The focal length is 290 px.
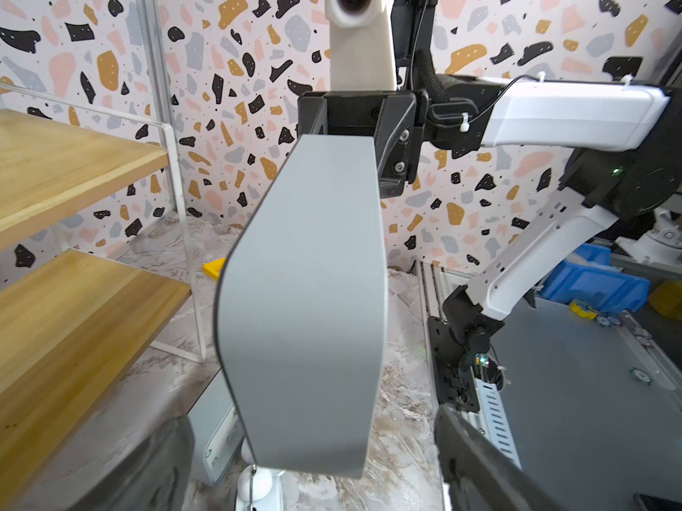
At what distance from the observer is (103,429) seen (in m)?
0.354

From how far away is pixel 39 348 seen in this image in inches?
10.27

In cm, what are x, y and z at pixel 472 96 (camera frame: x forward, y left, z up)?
(29.6, -12.5, 14.3)

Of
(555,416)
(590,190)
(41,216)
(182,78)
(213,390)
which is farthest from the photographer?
(182,78)

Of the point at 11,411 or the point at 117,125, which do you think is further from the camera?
the point at 117,125

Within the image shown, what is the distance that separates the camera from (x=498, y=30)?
1.897ft

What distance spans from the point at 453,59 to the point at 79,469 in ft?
2.843

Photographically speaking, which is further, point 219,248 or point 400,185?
point 219,248

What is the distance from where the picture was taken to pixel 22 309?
288 millimetres

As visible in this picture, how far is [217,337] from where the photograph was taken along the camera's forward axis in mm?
66

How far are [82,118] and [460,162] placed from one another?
0.776 meters

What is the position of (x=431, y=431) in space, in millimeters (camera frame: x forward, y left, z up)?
(464, -140, -263)

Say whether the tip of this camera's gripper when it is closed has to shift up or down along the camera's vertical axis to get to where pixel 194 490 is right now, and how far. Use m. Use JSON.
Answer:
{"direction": "down", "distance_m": 0.222}

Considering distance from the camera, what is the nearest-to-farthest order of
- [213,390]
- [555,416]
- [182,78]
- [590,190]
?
[213,390] → [590,190] → [555,416] → [182,78]

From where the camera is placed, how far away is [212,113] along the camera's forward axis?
69.2 centimetres

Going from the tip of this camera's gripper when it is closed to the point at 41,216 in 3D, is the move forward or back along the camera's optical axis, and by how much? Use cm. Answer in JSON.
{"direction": "forward", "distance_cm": 7.1}

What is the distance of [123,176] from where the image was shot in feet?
0.726

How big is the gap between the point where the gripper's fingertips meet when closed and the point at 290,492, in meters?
0.355

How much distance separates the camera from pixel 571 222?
0.409 m

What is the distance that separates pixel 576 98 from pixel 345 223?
0.363 metres

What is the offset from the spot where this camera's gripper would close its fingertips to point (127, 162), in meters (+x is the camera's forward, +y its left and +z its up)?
(0.144, 0.179, 0.131)

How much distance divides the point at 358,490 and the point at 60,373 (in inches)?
14.59

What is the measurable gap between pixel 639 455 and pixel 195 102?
1.095 metres

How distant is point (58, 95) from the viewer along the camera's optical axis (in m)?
0.452

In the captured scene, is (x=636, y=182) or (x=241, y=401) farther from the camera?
(x=636, y=182)

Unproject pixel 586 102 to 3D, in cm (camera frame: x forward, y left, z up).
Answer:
(32.3, -24.7, 14.5)

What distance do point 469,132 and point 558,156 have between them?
48.6 centimetres
